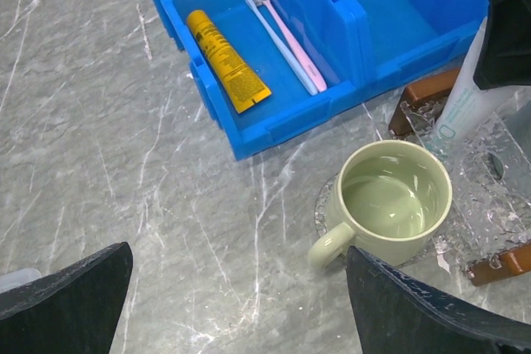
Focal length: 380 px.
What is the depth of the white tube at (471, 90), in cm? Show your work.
Actual size: about 3.7 cm
Edge pixels: (455, 83), (500, 103)
Apparent size = sqrt((500 - 455)^2 + (103 - 83)^2) = 49 px
Distance from the camera = focal length * actual size / apparent size = 380 * 3.7 / 49 = 28.7 cm
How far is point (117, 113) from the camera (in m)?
0.474
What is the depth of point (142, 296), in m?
0.395
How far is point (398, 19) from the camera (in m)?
0.469
